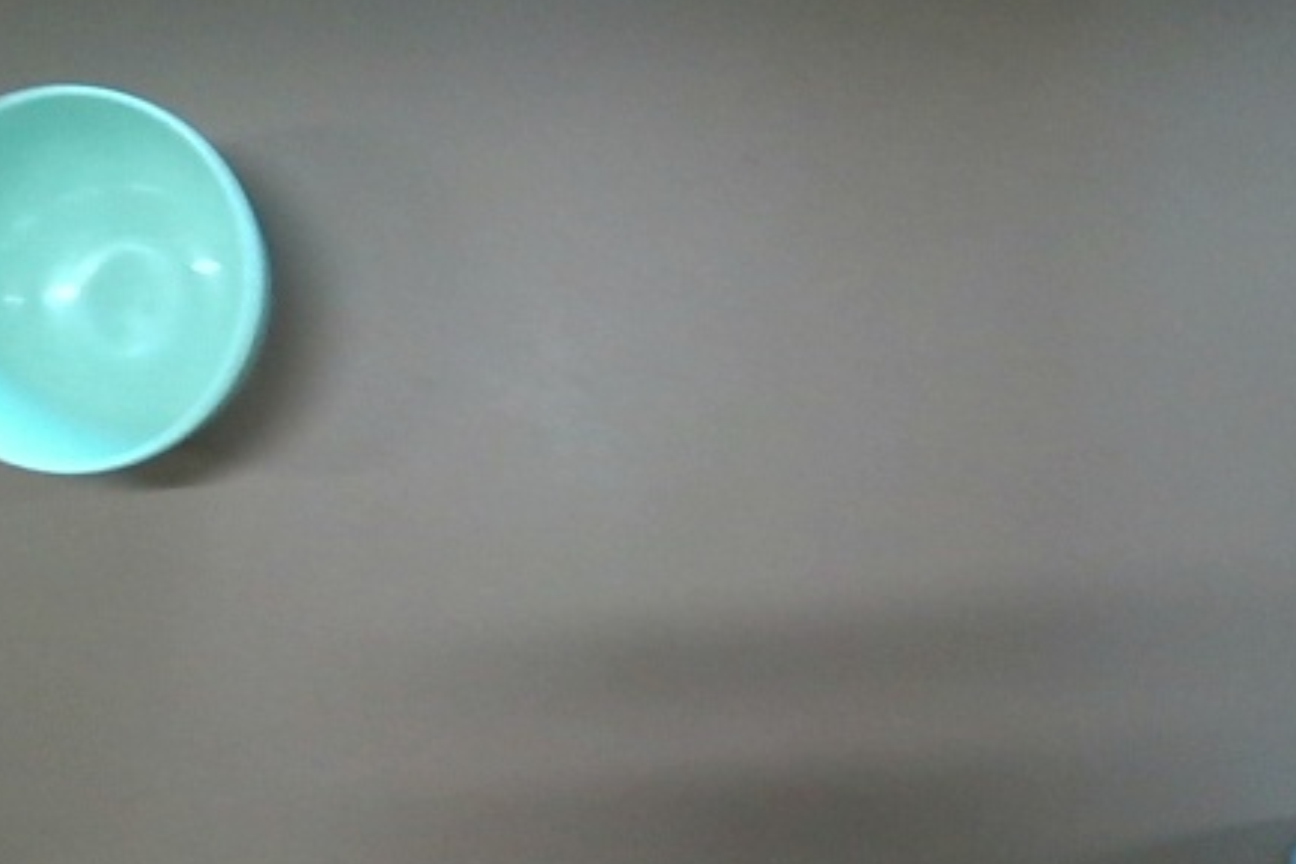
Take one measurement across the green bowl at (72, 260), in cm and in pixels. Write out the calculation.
True size ≈ 13.5 cm
Edges: (72, 87), (72, 472)
Apparent size = 472 - 87 = 385 px
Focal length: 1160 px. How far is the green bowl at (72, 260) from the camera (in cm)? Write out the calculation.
Depth = focal length * true size / apparent size = 1160 * 13.5 / 385 = 40.7 cm
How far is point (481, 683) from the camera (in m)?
0.453
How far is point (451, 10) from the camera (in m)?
0.444
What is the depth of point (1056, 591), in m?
0.438
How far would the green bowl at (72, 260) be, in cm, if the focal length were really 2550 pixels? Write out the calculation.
Depth = focal length * true size / apparent size = 2550 * 13.5 / 385 = 89.4 cm
